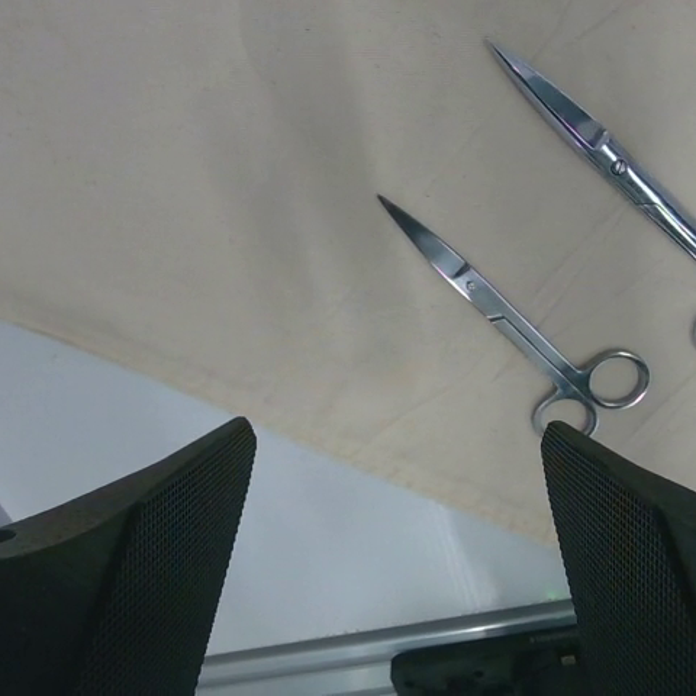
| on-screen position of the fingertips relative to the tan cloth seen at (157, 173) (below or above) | Below |
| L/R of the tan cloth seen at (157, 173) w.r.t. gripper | Left |
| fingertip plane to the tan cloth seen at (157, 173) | 9.7 cm |
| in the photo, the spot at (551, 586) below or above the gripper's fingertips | Below |
